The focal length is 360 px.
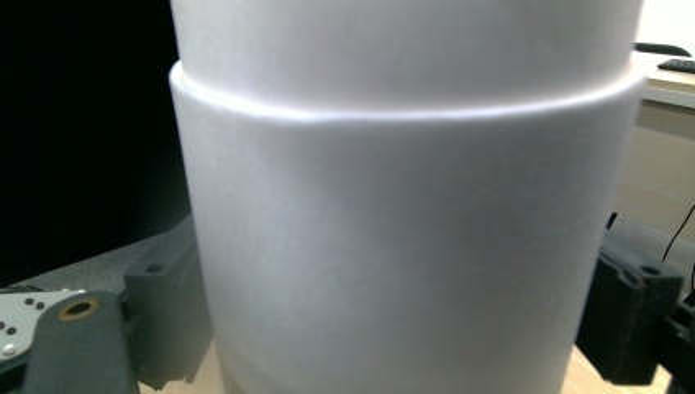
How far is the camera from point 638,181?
136.3cm

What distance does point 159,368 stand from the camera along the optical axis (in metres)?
0.072

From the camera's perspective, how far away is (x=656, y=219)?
1.342 meters

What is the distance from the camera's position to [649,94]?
50.28 inches

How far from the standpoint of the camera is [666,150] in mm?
1275

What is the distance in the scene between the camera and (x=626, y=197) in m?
1.404

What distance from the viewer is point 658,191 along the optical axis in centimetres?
132.0
